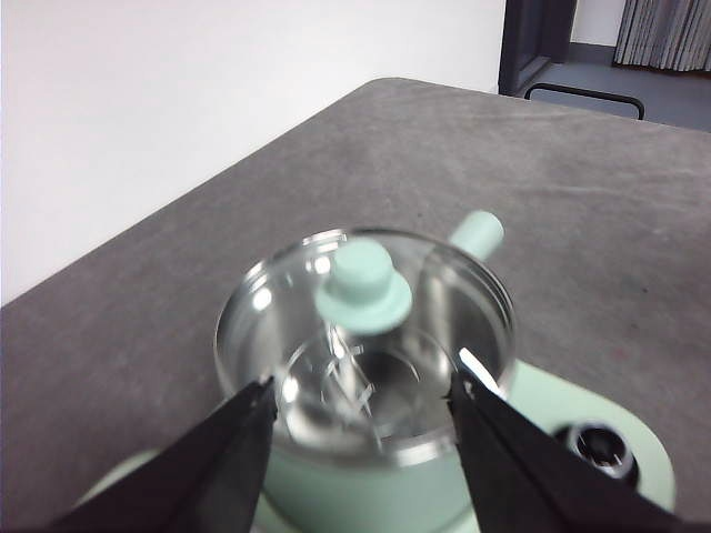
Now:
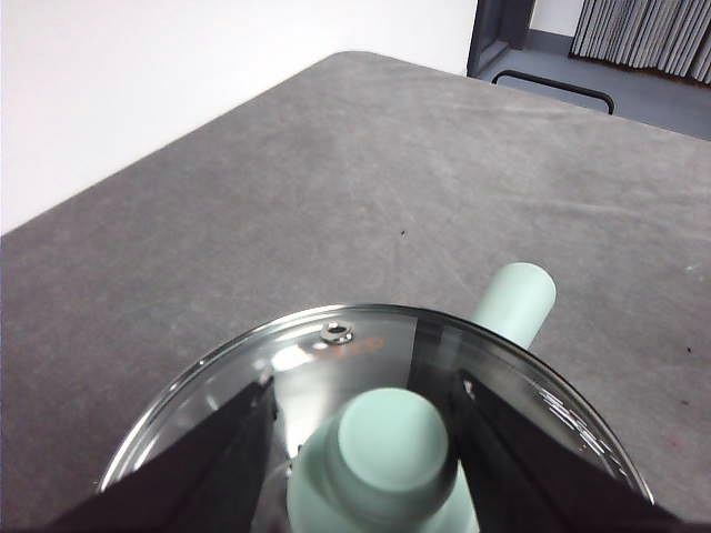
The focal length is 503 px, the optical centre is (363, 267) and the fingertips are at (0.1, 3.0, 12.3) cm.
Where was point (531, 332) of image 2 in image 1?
[482, 254]
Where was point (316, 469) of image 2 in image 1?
[329, 285]
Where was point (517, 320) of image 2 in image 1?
[472, 246]
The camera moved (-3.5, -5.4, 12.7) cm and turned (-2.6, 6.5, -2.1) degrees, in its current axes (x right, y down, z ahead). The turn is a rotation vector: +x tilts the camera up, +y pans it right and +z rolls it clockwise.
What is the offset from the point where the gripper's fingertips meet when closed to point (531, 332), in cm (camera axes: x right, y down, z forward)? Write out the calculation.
Match in image 1: (482, 254)
Lens distortion: small
Without the rotation = (482, 254) rotated by (2.6, -6.5, 2.1) degrees = (424, 235)
Parallax in x = 424 - 531 = -107 px
Pixels from centre = 424 - 363 = 61 px
Depth = (focal length * move right - pixels from centre * move ahead) / parallax = (503 * (-3.5) - 61 * 12.7) / (-107) = (-1760.5 - 774.7) / (-107) = -2535.2 / (-107) = 23.7 cm
Right of the camera = (x - centre x) * depth / focal length = (531 - 363) * 23.7 / 503 = 7.9 cm
Down from the camera = (y - centre y) * depth / focal length = (332 - 267) * 23.7 / 503 = 3.1 cm
From the fingertips = (right, down, depth) - fingertips = (7.9, 3.1, 23.7) - (0.1, 3.0, 12.3) = (7.8, 0.1, 11.4) cm
Would the fingertips close on that exact spot? no
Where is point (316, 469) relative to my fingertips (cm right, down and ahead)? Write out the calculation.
Match in image 1: (329, 285)
Lens distortion: small
Without the rotation = (329, 285) rotated by (2.6, -6.5, 2.1) degrees = (271, 260)
Parallax in y = 260 - 469 = -209 px
Pixels from centre = 260 - 267 = -7 px
Depth = (focal length * move down - pixels from centre * move ahead) / parallax = (503 * (-5.4) - (-7) * 12.7) / (-209) = (-2716.2 - (-88.9)) / (-209) = -2627.3 / (-209) = 12.6 cm
Right of the camera = (x - centre x) * depth / focal length = (316 - 363) * 12.6 / 503 = -1.2 cm
Down from the camera = (y - centre y) * depth / focal length = (469 - 267) * 12.6 / 503 = 5.1 cm
From the fingertips = (right, down, depth) - fingertips = (-1.2, 5.1, 12.6) - (0.1, 3.0, 12.3) = (-1.3, 2.1, 0.3) cm
Would the fingertips close on that exact spot? no
